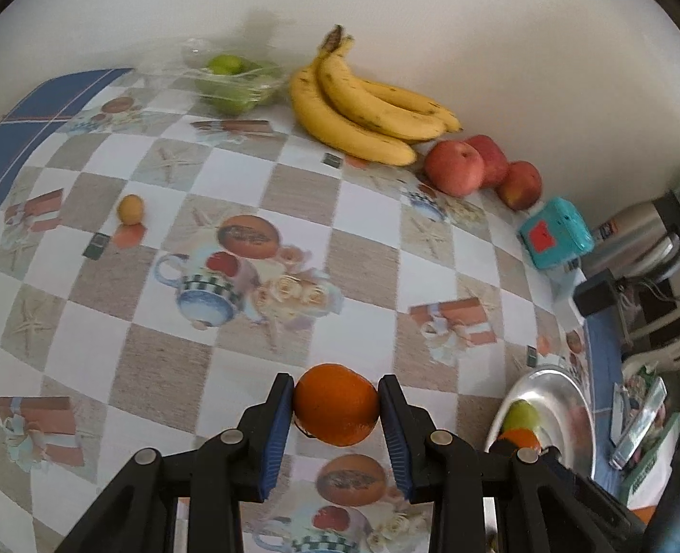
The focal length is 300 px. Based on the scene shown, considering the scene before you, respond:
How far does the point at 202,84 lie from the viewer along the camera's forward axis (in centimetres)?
24.3

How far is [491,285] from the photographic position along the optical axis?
0.290m

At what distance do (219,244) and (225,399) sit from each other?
116mm

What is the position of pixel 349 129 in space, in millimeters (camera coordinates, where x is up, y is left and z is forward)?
(156, -11, 285)

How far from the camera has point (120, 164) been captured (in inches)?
8.32

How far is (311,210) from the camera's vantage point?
0.254 metres

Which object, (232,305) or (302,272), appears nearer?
(232,305)

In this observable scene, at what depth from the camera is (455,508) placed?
0.045 metres

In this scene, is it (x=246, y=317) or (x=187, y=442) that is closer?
(x=187, y=442)

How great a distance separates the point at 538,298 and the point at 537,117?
0.286 metres

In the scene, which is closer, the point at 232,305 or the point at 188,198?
the point at 232,305

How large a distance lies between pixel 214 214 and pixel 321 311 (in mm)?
118

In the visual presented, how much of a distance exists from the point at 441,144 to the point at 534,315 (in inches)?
9.03

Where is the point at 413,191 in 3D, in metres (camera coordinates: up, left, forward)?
(0.095, -0.082, 0.312)

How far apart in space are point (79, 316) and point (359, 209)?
0.255 m

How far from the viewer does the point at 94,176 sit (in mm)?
197

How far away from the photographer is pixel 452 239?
0.980ft

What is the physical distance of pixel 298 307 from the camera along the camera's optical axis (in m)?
0.211

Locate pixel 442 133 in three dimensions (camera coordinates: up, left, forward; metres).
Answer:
(0.170, -0.119, 0.303)

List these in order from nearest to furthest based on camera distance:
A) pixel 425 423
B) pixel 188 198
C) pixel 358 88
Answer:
1. pixel 425 423
2. pixel 188 198
3. pixel 358 88

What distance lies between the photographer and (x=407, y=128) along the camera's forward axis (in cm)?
28.5

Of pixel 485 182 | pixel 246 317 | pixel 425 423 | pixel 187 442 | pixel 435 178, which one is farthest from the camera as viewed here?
pixel 485 182

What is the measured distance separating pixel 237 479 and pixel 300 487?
12.6 centimetres
